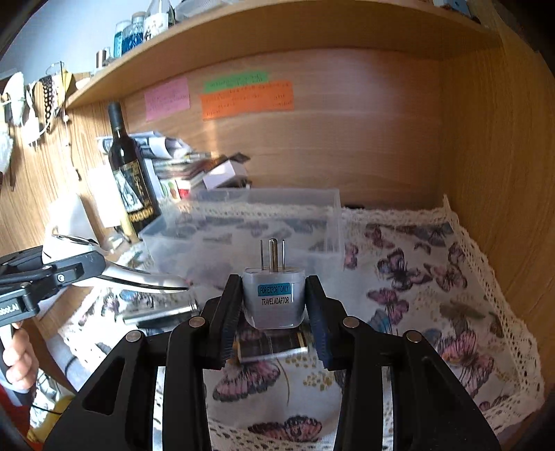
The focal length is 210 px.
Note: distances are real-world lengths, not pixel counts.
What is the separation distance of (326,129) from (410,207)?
251 mm

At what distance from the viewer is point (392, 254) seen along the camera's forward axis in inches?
10.99

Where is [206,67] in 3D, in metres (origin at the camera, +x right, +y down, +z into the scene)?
(-0.142, -0.352, 0.347)

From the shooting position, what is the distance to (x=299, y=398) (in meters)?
0.14

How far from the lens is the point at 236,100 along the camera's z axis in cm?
38.4

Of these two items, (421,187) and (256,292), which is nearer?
(256,292)

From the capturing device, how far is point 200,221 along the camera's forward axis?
0.40 meters

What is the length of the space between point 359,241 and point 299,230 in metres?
0.10

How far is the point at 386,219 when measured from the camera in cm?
35.5

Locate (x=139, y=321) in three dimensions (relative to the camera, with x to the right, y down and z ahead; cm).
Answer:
(-16.2, 11.0, 20.7)

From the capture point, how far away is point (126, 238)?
404 mm

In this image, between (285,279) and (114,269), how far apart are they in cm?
12.5

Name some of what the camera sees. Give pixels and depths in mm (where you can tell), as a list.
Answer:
- grey travel adaptor [272,300]: 98 mm
- clear box [242,226]
- flat dark packet [271,343]: 183 mm
- metal cylinder [160,312]: 220 mm
- butterfly cloth [433,277]: 223 mm

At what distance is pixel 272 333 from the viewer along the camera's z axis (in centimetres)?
19.8

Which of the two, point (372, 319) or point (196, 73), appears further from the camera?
point (196, 73)

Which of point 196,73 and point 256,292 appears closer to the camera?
point 256,292

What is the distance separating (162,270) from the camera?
280mm

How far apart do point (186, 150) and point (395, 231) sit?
0.47 m
